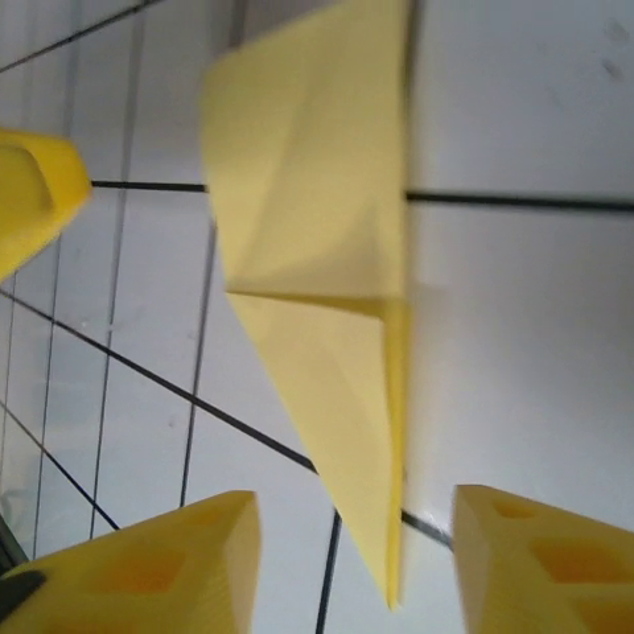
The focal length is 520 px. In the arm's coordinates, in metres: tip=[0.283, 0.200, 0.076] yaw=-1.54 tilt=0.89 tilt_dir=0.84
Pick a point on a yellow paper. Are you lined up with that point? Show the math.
Yellow paper: at (303, 108)
Spot straight below the gripper: (516, 464)
Error right in the image ≈ -0.074 m
Error up in the image ≈ 0.127 m
Image right, in the arm's axes = (cos(yaw), sin(yaw)) = (cos(-1.54), sin(-1.54)) = (0.031, -1.000)
Image up, in the arm's axes = (-sin(yaw), cos(yaw)) = (1.000, 0.031)
Move = error right · image right + error up · image up = -0.074 · (0.031, -1.000) + 0.127 · (1.000, 0.031) = (0.125, 0.078) m
New position = tip + move = (0.283, 0.200) + (0.125, 0.078) = (0.408, 0.278) m
Length of the move = √(0.125² + 0.078²) = 0.147 m
Lined up (within 0.02 m)? 0.147 ≥ 0.02, so no
